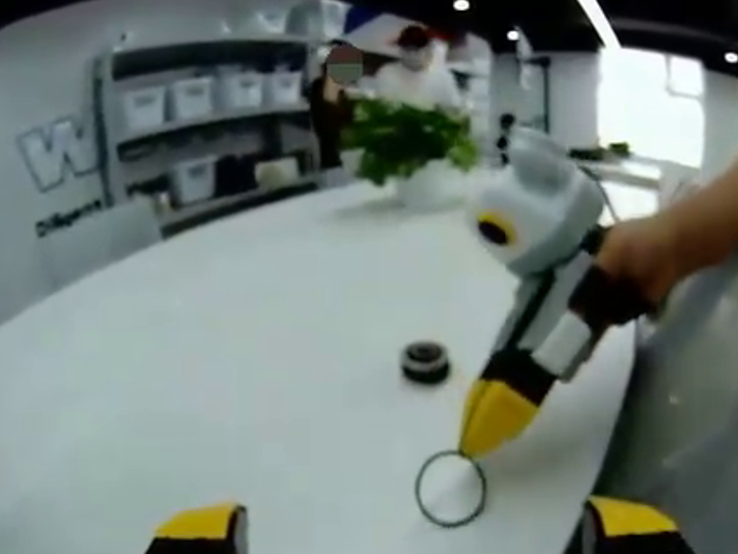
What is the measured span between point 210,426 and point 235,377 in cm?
6.7

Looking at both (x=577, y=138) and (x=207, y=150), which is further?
(x=577, y=138)

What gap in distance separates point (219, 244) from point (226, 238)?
5.2cm

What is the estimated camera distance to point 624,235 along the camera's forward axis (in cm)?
19.6

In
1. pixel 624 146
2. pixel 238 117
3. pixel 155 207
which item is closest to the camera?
pixel 155 207

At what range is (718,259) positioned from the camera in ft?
0.587

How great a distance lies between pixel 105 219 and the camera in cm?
100.2

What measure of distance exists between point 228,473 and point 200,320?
281 mm

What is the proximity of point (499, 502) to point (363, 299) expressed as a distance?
12.36 inches

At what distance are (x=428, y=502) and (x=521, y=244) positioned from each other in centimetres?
16.6

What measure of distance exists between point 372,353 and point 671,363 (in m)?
0.294

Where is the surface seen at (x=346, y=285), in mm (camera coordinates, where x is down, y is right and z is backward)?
(12, -31, -511)

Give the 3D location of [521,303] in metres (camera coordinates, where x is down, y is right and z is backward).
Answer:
(0.016, 0.102, -0.233)

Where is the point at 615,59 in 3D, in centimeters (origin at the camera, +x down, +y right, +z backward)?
(-311.0, 310.2, -350.3)

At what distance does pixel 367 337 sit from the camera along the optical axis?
375mm

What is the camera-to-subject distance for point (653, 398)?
0.244m

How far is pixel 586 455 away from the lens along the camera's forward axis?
0.647 feet

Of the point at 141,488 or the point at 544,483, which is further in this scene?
the point at 141,488

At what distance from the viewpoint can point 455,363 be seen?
31.6 centimetres

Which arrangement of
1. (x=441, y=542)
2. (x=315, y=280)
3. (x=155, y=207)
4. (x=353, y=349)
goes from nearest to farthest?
(x=441, y=542)
(x=353, y=349)
(x=315, y=280)
(x=155, y=207)

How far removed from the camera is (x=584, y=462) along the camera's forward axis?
192 millimetres

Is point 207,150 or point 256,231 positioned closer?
point 256,231

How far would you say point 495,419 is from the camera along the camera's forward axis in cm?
17.6
